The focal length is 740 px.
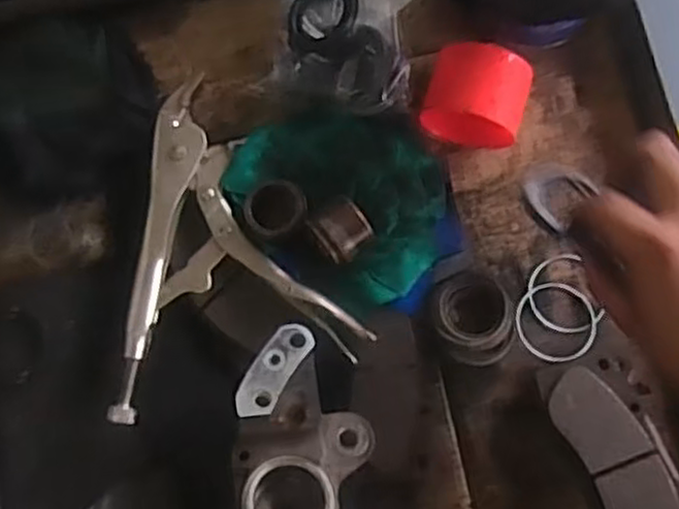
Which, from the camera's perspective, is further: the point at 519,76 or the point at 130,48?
the point at 130,48

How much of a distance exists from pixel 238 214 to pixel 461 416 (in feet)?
0.659

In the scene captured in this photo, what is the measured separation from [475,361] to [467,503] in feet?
0.297

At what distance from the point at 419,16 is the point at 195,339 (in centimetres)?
28.2

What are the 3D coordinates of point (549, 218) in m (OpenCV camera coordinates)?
(0.117, -0.020, 0.413)

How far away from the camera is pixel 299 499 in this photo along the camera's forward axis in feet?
1.513

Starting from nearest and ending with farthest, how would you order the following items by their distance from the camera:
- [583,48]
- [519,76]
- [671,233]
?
[671,233] → [519,76] → [583,48]

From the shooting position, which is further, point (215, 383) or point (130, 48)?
point (130, 48)

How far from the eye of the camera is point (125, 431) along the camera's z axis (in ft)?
1.598

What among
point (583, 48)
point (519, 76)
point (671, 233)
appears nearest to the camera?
point (671, 233)

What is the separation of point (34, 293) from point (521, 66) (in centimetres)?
36.3

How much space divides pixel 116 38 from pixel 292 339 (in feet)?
0.900

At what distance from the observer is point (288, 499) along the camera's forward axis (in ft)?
1.508

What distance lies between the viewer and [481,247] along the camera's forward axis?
51.3 centimetres

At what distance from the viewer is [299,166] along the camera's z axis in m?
0.513

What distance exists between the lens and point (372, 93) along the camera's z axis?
1.615ft

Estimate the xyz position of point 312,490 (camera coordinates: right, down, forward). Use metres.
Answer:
(-0.017, 0.146, 0.463)

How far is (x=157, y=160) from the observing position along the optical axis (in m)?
0.513

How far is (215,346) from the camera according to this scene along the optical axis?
19.75 inches

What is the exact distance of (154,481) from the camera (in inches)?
19.03

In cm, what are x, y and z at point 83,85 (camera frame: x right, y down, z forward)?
(-18.6, -12.3, 53.4)

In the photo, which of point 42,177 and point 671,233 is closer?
point 671,233

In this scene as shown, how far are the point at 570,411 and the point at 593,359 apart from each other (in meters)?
0.040
